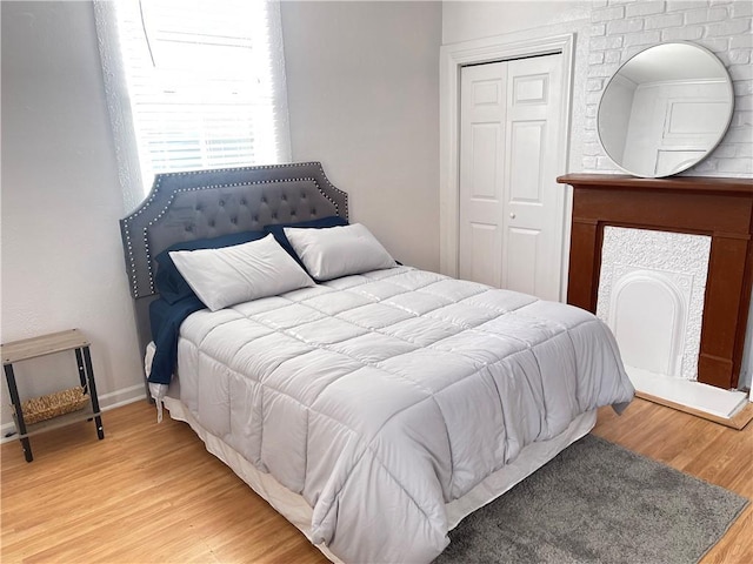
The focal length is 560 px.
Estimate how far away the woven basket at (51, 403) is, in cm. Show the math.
Edges: (23, 413), (88, 396)
True size ≈ 33.5 cm
Size in the image = √((88 − 23)² + (413 − 396)²) = 67 px
Distance from the camera = focal length × true size / size in the image = 560 × 33.5 / 67 = 280.0 cm
